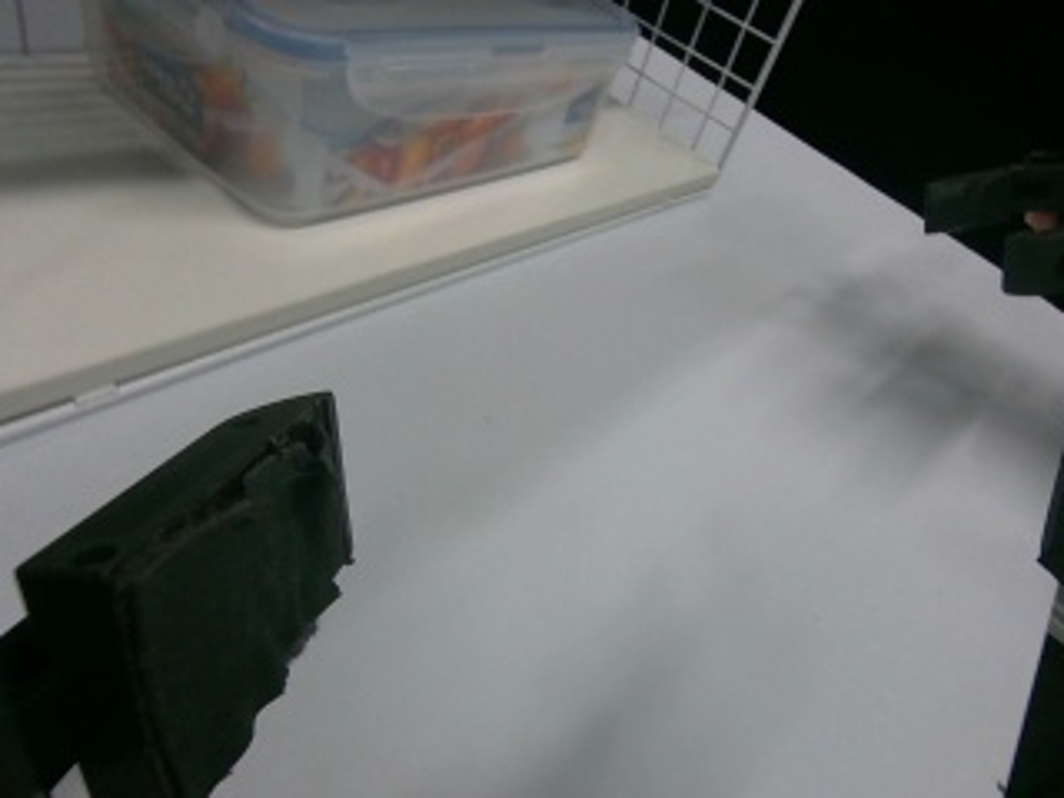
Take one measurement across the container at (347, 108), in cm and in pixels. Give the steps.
Actual size ≈ 18.2 cm
Opposite edges: (137, 111), (596, 111)
Size in pixels = 596 - 137 = 459 px
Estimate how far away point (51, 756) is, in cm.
5.5
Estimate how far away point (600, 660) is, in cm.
18.8
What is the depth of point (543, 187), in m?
0.332
